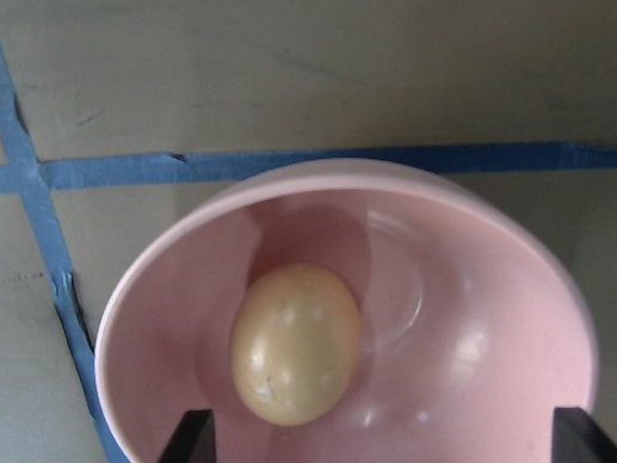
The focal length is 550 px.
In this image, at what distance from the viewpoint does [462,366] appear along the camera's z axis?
189 mm

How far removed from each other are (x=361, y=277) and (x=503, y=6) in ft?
0.31

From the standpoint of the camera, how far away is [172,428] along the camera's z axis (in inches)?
6.98

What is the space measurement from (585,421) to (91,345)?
17.5 centimetres

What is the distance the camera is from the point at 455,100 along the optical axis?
0.539ft

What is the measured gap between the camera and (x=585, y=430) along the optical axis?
0.13m

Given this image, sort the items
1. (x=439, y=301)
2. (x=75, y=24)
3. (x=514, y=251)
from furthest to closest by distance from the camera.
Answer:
(x=439, y=301) → (x=75, y=24) → (x=514, y=251)

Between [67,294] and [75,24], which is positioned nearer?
[75,24]

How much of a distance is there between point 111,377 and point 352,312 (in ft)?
0.24

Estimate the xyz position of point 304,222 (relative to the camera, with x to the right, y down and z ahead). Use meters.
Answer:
(-0.001, -0.003, 0.179)

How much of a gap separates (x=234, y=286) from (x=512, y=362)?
94 millimetres

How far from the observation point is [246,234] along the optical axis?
17.6 centimetres

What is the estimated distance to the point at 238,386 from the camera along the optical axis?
7.17 inches

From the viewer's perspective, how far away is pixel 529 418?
168 mm

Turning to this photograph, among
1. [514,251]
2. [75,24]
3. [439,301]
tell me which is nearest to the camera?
[514,251]

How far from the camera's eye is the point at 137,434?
166 mm

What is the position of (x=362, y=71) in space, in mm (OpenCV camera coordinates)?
(16, -47, 162)

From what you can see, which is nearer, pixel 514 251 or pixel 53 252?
pixel 514 251

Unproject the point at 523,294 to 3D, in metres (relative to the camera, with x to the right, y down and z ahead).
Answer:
(0.062, 0.018, 0.155)

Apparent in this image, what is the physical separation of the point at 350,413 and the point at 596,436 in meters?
0.10

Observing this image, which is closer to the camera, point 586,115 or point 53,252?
point 586,115

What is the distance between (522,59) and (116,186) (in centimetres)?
13.3

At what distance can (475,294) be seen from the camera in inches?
7.01
